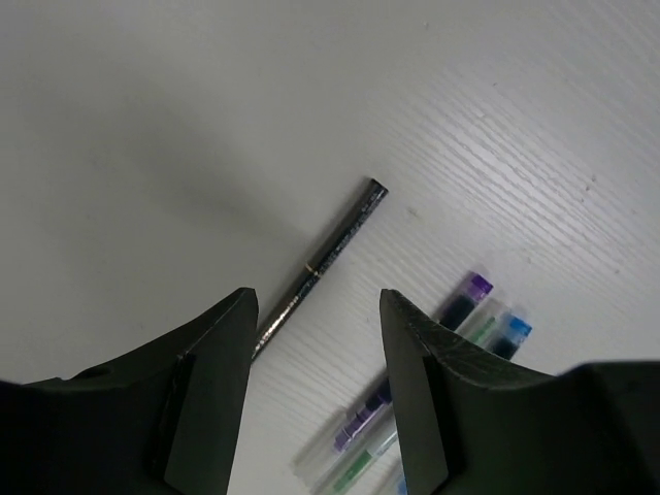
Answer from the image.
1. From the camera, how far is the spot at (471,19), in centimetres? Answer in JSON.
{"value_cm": 16.6}
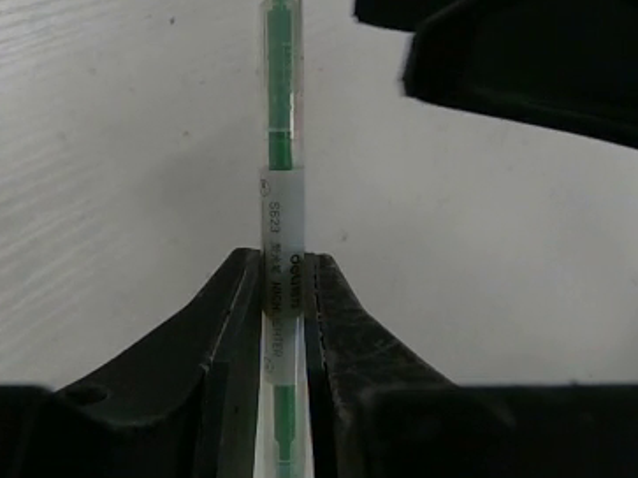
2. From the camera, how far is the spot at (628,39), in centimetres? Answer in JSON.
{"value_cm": 10.6}
